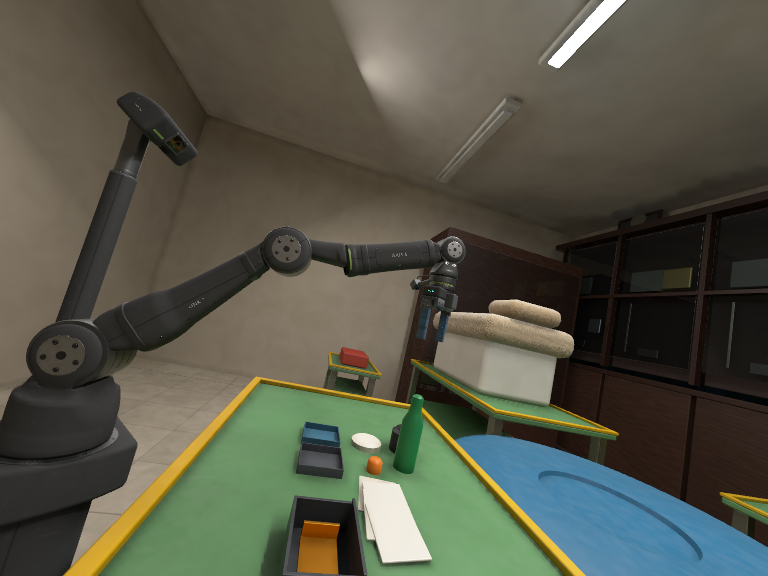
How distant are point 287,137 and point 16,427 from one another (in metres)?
4.559

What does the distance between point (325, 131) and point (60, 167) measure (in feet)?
8.714

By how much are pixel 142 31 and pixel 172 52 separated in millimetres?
412

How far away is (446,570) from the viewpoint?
1.462 feet

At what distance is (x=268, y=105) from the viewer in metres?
3.597

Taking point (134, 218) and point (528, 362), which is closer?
point (528, 362)

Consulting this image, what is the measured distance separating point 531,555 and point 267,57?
12.915 ft

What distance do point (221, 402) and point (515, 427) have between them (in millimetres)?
3577

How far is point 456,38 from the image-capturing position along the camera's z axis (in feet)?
7.406

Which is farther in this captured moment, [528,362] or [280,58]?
[280,58]

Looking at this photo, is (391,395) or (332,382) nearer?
(332,382)

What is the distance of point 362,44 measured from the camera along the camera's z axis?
8.175ft

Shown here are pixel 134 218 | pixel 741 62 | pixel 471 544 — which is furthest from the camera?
pixel 134 218

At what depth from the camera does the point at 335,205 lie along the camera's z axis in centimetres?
440.9

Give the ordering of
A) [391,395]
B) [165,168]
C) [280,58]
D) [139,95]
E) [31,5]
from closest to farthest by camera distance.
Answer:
[139,95], [31,5], [280,58], [165,168], [391,395]

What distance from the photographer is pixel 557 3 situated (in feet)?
6.188

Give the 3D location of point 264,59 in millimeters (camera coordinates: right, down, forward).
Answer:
(-1218, -2329, 2900)

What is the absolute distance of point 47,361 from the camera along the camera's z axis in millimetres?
489

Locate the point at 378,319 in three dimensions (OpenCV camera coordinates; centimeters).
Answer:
(-8.6, 49.1, 443.6)

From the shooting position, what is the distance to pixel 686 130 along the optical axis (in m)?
2.585

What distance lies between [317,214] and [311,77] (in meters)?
1.756

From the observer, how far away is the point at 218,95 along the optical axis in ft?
11.913

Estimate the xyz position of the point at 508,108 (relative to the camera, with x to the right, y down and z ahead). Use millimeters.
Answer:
(1182, -1704, 2701)
